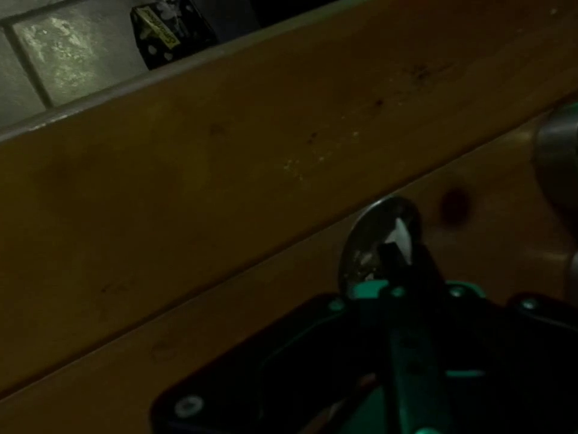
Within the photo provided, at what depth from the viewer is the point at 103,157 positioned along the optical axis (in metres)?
0.17

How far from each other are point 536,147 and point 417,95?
6.9cm

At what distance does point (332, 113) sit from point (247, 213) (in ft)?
0.19

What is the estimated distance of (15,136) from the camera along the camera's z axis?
6.64 inches

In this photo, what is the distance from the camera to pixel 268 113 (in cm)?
18.6

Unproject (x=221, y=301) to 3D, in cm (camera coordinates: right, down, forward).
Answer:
(-2.7, 3.5, 18.4)

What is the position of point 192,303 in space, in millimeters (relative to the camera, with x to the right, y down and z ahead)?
(-38, 35, 181)

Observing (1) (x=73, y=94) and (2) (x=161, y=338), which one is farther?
(1) (x=73, y=94)

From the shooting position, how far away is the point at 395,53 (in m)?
0.20

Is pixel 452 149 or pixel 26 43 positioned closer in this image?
pixel 452 149

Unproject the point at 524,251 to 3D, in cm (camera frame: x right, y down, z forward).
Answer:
(11.9, 1.7, 21.3)

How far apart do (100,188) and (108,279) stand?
0.114 ft

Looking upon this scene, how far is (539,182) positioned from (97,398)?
0.723ft

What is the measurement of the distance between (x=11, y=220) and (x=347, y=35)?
0.15 metres

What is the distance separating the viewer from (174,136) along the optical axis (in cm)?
17.9

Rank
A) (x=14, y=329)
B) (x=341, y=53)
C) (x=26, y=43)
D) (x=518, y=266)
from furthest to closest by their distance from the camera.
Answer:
1. (x=26, y=43)
2. (x=518, y=266)
3. (x=341, y=53)
4. (x=14, y=329)

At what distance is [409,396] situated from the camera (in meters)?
0.08

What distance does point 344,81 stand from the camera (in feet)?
0.63

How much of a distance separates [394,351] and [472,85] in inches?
6.26

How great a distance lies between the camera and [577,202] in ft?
0.66

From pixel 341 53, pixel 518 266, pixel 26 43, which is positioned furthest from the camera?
pixel 26 43

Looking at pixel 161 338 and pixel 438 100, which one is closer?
pixel 161 338

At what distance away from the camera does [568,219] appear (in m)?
0.22
